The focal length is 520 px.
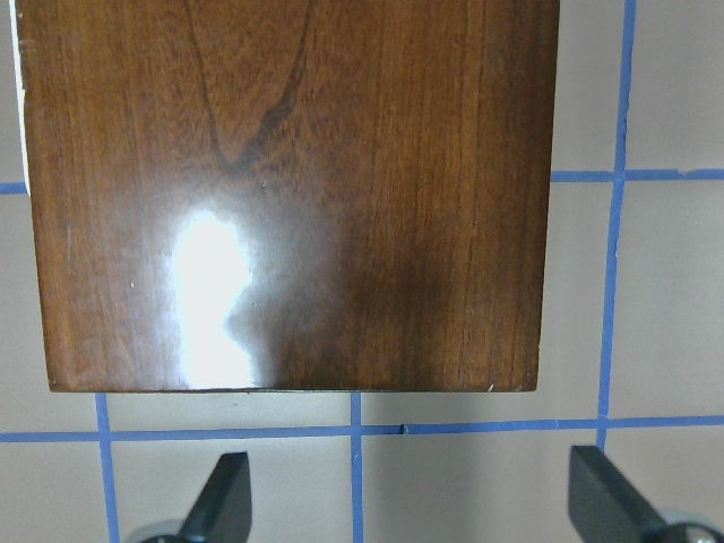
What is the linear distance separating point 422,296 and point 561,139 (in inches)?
11.11

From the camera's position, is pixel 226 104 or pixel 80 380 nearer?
pixel 226 104

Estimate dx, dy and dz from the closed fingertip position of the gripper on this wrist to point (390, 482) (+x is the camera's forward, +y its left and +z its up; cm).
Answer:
(36.0, -1.3, -15.0)

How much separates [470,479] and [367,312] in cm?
32.7

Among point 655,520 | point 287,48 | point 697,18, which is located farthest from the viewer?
point 697,18

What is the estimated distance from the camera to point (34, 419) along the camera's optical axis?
1.642ft

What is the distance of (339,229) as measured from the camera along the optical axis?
0.873ft

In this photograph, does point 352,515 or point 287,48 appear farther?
point 352,515

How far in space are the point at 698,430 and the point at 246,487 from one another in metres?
0.537

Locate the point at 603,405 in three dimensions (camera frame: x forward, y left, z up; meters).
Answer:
(0.515, -0.234, -0.130)

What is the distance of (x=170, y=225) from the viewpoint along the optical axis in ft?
0.866

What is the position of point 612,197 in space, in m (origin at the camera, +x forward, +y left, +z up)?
(0.483, -0.228, 0.070)

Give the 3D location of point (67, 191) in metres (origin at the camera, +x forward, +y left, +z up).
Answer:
(0.260, 0.148, 0.041)

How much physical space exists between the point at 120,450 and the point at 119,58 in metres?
0.395

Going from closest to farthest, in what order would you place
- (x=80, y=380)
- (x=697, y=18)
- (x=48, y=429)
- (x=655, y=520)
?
(x=655, y=520) < (x=80, y=380) < (x=697, y=18) < (x=48, y=429)

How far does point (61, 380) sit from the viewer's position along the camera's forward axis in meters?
0.275

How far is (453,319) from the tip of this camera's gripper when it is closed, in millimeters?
124

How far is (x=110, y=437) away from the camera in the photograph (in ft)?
1.657

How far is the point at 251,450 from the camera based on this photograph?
511 mm

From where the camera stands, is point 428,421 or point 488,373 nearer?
point 488,373

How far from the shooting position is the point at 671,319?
19.82 inches

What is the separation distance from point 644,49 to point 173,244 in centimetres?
43.8

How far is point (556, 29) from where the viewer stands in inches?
9.97

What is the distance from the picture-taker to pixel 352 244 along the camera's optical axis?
268 mm

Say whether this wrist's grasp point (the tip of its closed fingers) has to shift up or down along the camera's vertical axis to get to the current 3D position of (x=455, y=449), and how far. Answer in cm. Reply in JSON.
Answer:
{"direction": "down", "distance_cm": 11.6}

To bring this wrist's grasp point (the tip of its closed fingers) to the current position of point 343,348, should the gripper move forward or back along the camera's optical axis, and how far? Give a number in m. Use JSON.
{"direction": "forward", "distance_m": 0.116}

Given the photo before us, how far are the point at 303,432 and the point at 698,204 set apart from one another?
16.94 inches
